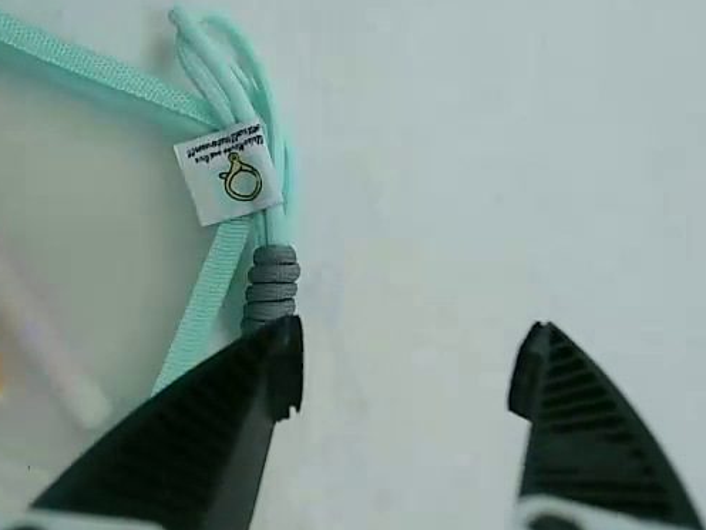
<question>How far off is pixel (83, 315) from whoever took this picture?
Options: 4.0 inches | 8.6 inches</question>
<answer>8.6 inches</answer>
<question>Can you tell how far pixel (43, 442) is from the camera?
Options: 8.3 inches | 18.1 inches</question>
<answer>8.3 inches</answer>
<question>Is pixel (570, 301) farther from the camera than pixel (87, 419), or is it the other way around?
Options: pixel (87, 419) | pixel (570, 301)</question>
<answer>pixel (570, 301)</answer>
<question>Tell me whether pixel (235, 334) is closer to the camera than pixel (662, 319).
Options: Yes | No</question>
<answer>Yes</answer>
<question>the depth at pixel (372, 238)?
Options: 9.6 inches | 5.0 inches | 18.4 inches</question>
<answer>9.6 inches</answer>
